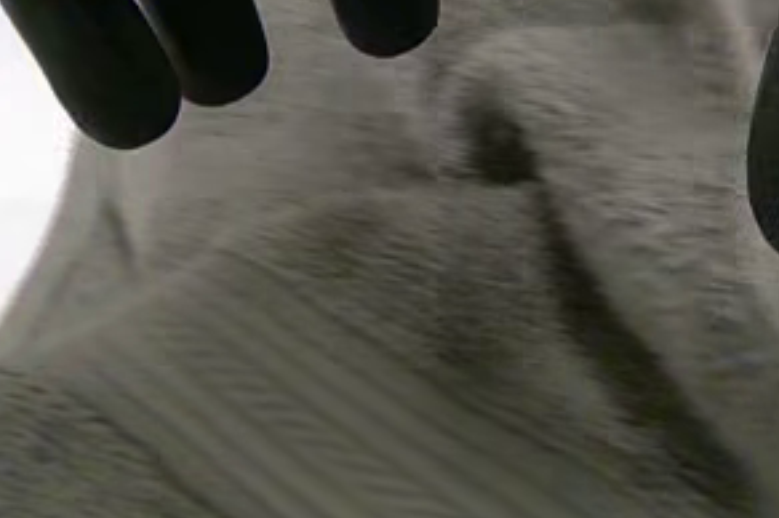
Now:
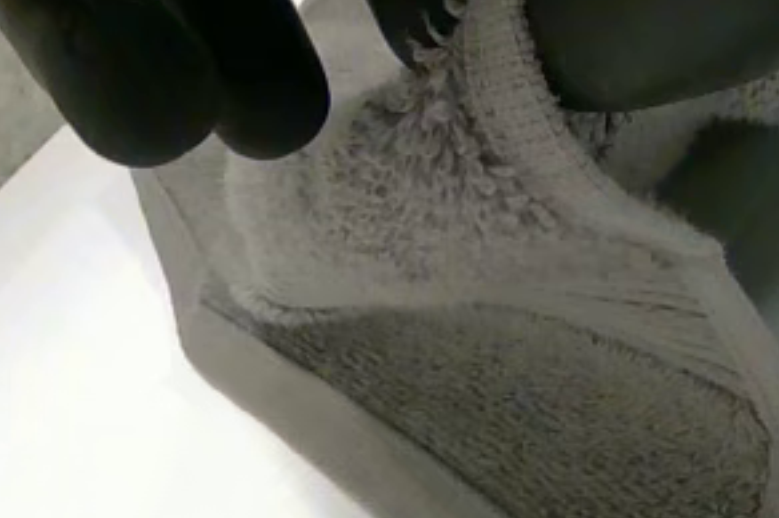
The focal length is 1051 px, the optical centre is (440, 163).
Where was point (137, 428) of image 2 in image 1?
out of view
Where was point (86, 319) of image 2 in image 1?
out of view
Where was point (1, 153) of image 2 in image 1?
out of view
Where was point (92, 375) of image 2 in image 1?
out of view
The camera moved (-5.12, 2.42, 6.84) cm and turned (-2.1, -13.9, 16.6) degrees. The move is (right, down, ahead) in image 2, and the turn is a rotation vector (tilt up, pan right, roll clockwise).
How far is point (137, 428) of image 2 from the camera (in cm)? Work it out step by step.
Match in image 1: out of view, so can't triangulate
Estimated depth ≈ 32.3 cm
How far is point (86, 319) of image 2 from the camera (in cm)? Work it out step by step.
Match in image 1: out of view, so can't triangulate
Estimated depth ≈ 41.2 cm
